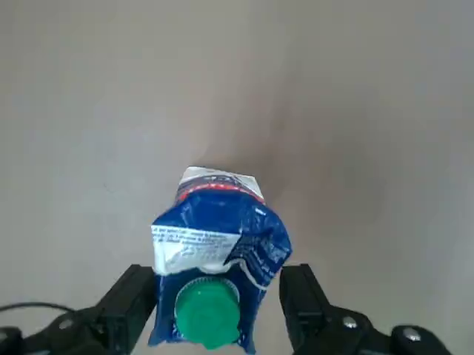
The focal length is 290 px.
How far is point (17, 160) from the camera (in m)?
0.30
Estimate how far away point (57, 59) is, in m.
0.29
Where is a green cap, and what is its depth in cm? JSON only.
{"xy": [206, 307], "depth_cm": 14.1}
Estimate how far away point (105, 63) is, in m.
0.29
